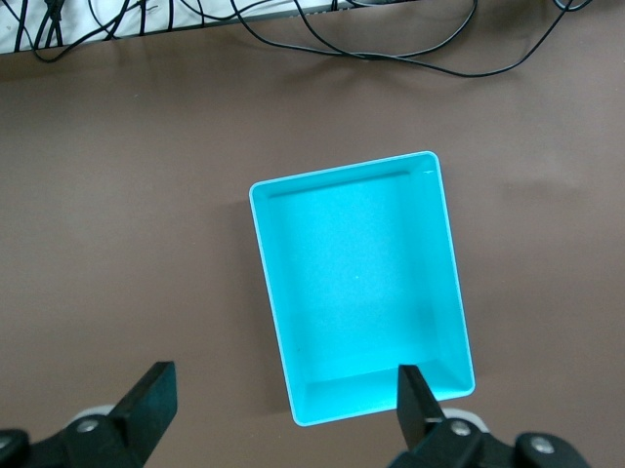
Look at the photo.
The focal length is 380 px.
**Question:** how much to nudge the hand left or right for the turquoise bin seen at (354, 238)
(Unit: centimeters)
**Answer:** Maybe 7.6 centimeters to the right.

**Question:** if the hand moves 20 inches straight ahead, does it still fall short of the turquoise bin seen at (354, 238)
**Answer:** no

